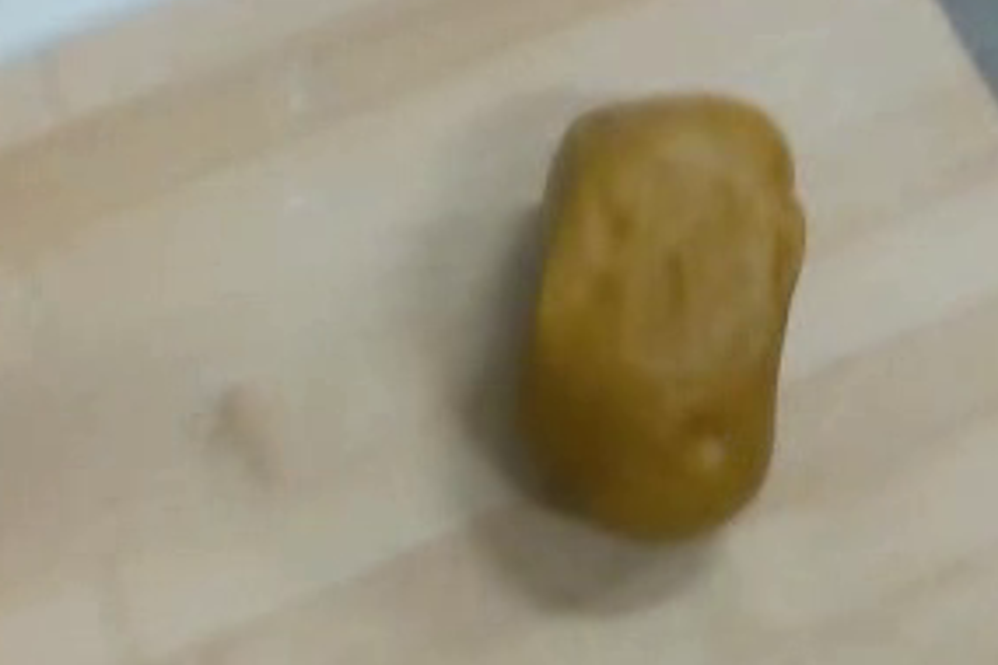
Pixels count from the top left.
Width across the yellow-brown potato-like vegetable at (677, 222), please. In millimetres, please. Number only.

49

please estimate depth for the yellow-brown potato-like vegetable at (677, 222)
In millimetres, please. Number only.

427

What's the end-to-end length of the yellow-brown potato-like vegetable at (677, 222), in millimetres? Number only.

93

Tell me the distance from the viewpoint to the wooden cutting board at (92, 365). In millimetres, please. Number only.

465

